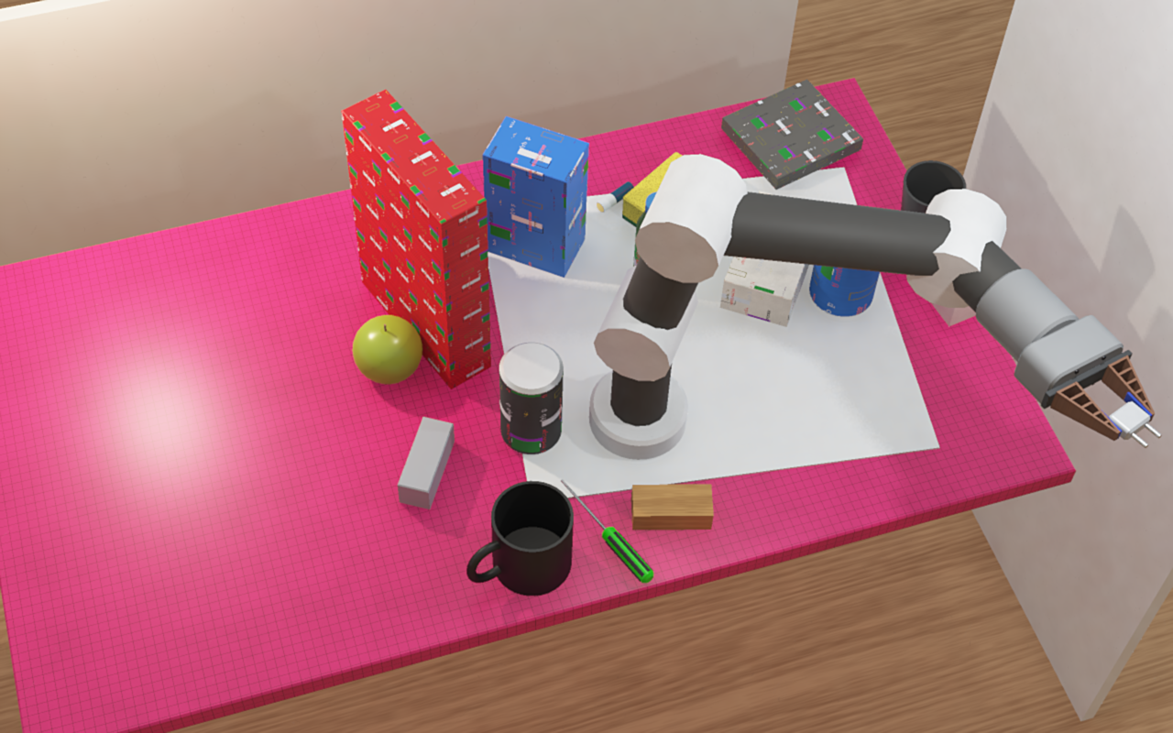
A straight line from the can at pixel 531,398 to the block at pixel 672,507 would be 0.19 metres long.
A straight line from the mug at pixel 528,528 to the box at pixel 792,134 would be 0.63 metres long.
A straight line from the point at 0,171 to the point at 725,183 would be 1.03 metres long.
A straight line from the point at 0,91 to the point at 441,185 would be 0.66 metres long.
A straight line from the point at 41,635 to the point at 835,230 would be 0.88 metres long.
The box at pixel 792,134 sits 2.18 metres from the camera.
Measured from the camera, the closer of the can at pixel 531,398 and the point at 0,91 is the can at pixel 531,398.
